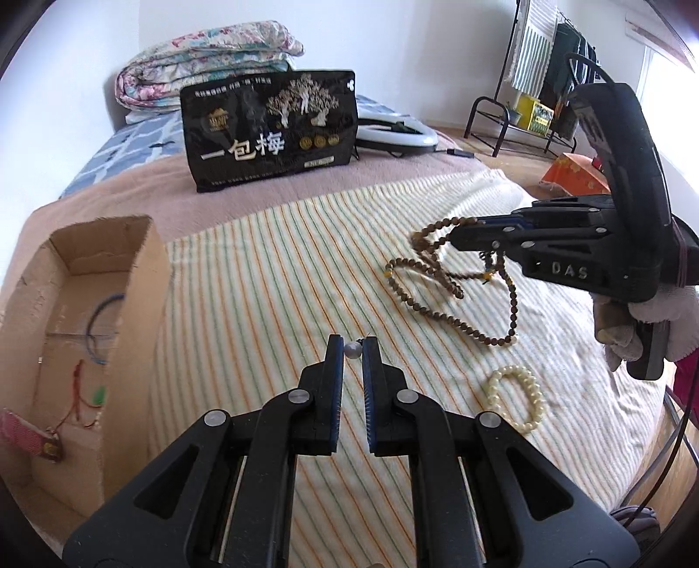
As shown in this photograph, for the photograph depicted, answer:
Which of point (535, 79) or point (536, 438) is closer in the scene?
point (536, 438)

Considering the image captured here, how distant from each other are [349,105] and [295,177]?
129mm

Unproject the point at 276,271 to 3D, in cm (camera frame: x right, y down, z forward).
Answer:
(-6.4, -0.4, 22.8)

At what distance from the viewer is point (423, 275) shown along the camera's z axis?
9.59 inches

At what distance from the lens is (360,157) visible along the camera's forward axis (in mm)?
412

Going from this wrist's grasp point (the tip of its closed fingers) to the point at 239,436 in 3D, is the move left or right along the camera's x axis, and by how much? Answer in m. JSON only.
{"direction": "left", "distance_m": 0.029}

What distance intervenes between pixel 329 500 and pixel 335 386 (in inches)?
4.08

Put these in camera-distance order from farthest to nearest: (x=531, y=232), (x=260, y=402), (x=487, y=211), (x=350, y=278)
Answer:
(x=487, y=211), (x=350, y=278), (x=260, y=402), (x=531, y=232)

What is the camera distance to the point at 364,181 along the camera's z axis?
35.4 cm

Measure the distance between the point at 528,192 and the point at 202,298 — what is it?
1.605 metres

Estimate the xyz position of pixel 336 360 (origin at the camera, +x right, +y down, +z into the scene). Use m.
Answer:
(-0.005, 0.031, 0.094)

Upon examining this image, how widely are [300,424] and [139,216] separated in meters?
0.209

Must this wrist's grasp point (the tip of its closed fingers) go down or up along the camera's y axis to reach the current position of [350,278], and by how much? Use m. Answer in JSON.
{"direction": "up", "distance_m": 0.033}

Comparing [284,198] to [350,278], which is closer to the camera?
[350,278]

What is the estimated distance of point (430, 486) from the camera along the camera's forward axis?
0.133ft

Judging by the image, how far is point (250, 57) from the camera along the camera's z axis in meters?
0.699

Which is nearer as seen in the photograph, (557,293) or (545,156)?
(557,293)

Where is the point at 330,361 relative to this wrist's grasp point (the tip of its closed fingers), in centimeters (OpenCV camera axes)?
(-0.7, -0.4, -3.7)

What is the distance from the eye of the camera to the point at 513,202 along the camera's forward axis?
0.373 meters

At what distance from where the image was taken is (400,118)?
54.4 cm

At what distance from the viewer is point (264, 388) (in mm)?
160

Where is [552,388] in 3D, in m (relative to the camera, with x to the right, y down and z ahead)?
(0.180, 0.101, 0.174)

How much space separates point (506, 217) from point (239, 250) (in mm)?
229

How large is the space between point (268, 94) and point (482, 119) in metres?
2.204

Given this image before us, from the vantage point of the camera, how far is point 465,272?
0.252 metres

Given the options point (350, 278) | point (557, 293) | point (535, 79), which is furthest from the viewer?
point (535, 79)

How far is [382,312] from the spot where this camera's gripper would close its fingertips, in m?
0.086
